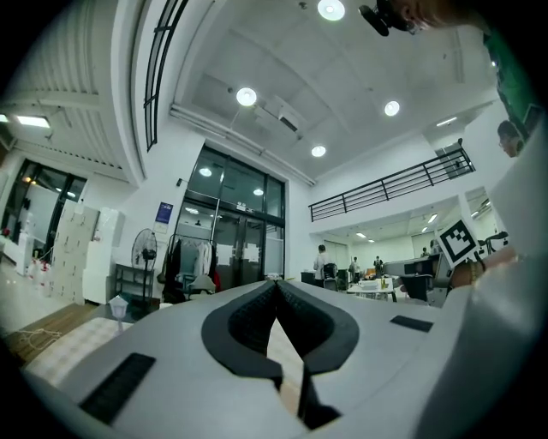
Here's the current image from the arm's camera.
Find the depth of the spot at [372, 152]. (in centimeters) 419.9 cm
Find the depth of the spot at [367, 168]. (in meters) 4.201 m
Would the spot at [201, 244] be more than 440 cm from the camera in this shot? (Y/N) N
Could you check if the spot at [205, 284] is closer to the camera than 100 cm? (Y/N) N
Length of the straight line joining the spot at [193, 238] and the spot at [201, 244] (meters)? 0.289 m
